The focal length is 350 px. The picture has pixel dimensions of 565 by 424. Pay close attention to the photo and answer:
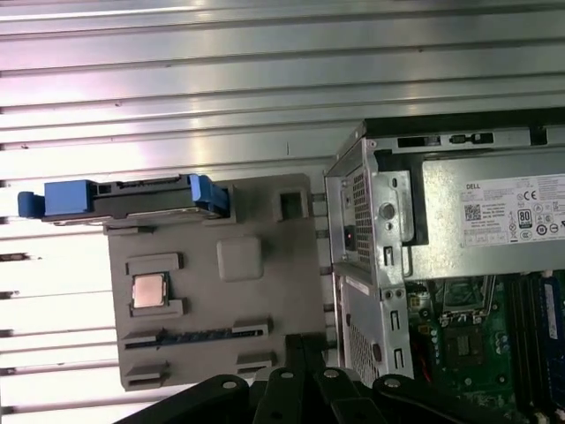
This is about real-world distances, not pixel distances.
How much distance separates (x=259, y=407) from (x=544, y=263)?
21.8 centimetres

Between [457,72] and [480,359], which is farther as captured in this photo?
[457,72]

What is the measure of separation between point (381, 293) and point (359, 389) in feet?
0.312

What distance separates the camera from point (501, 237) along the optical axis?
8.76 inches

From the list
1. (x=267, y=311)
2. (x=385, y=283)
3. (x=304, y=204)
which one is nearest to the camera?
(x=385, y=283)

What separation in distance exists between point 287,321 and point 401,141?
0.749 ft

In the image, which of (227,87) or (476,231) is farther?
(227,87)

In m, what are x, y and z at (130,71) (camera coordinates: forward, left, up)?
(0.382, 0.166, 0.160)

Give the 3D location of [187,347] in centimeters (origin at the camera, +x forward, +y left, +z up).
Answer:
(36.2, 9.7, -13.5)

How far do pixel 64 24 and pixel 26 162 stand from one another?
159mm

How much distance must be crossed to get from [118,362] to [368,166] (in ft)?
1.059

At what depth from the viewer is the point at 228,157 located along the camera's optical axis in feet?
1.245

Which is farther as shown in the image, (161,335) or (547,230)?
(161,335)

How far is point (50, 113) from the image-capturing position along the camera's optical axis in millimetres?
379

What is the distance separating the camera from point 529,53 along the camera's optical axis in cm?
39.2

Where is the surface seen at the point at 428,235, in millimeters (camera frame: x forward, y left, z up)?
(220, -93, -11)

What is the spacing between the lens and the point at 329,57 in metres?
0.387

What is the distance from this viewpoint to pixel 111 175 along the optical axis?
37.7cm

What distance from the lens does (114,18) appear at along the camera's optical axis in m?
0.384

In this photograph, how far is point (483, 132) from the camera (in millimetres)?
215

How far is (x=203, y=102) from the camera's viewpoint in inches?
15.03

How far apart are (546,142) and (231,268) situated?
8.44 inches

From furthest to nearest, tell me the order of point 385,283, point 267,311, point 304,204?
point 267,311 → point 304,204 → point 385,283
